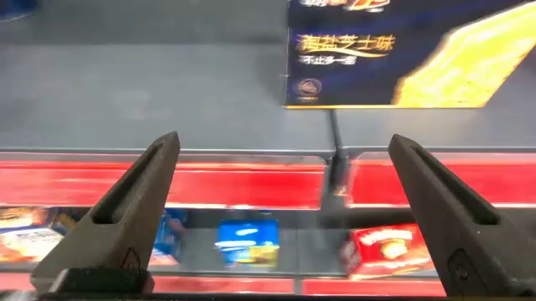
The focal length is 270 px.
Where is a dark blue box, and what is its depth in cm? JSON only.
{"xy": [394, 54], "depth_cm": 18.7}
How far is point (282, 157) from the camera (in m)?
0.199
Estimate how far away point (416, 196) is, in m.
0.101
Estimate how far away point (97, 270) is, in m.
0.060
